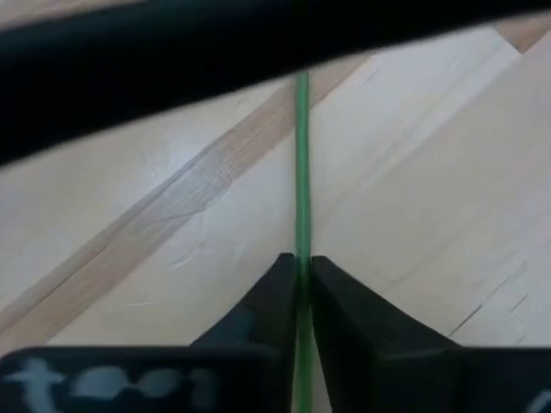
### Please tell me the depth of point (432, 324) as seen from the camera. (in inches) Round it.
4 inches, roughly.

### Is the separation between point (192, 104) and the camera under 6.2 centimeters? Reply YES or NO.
NO

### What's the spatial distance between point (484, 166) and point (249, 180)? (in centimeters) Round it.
Roughly 6 centimeters.

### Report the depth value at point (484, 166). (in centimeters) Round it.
About 10 centimeters from the camera.

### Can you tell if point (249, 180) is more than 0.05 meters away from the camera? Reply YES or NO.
YES

